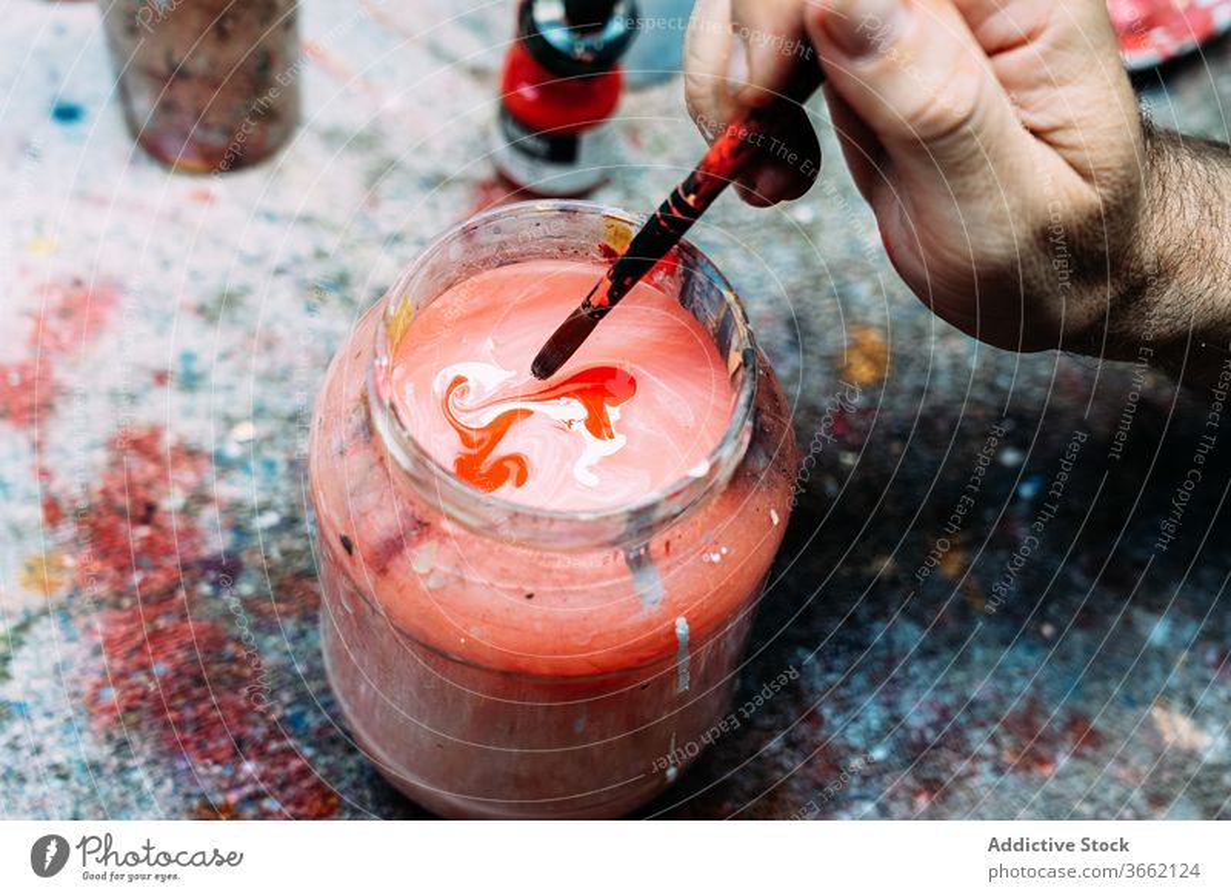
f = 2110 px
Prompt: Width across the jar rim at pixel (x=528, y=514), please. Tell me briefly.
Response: Probably around 0.079m.

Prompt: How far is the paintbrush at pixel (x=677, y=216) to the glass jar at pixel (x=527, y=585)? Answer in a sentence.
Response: I'd say 0.083m.

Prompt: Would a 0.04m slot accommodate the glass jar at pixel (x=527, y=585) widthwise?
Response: no

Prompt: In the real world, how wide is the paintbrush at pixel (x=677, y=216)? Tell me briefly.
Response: Best guess: 0.007m.

